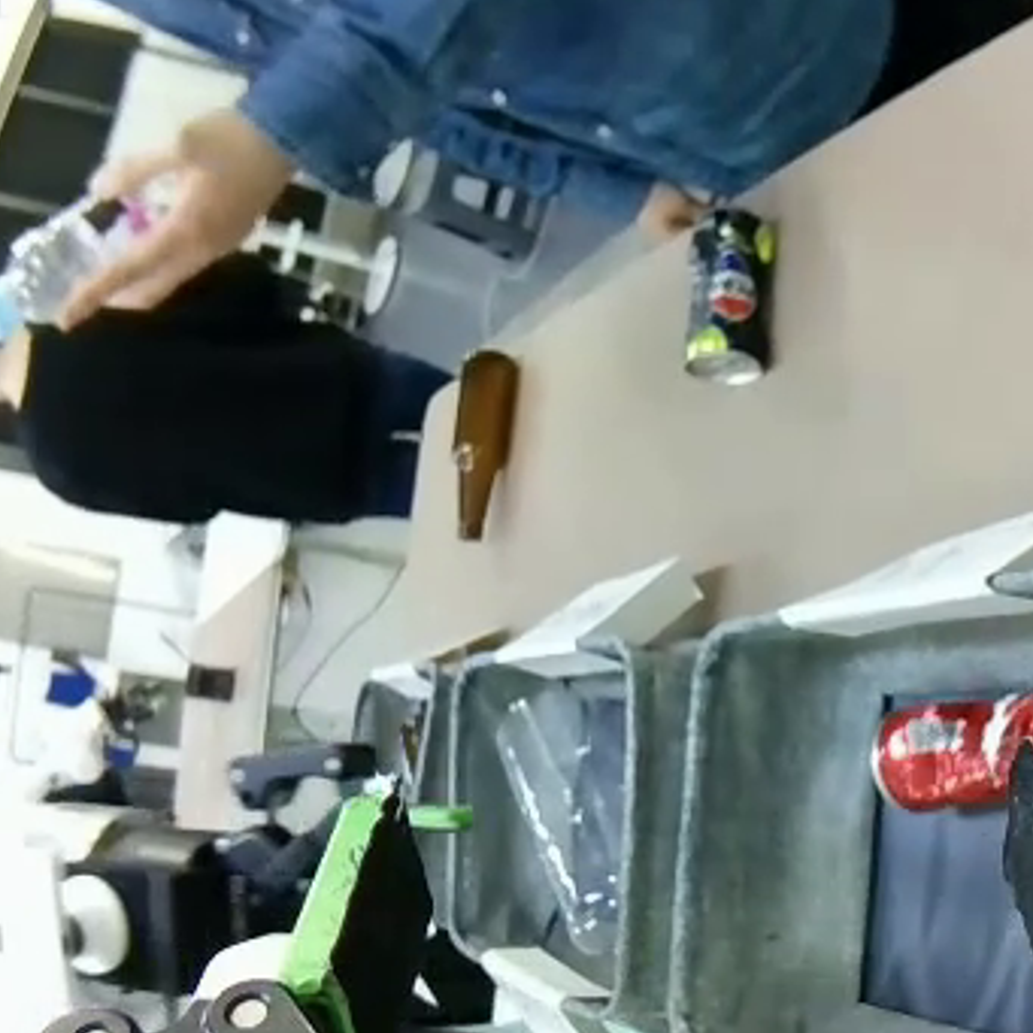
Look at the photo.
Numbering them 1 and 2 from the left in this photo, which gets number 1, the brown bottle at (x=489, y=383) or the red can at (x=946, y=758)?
the brown bottle
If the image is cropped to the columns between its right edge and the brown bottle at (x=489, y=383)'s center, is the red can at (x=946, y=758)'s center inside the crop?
yes
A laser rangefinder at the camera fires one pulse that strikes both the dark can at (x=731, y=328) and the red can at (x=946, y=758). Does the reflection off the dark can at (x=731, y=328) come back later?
yes
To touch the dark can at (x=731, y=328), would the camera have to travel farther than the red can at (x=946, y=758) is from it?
yes
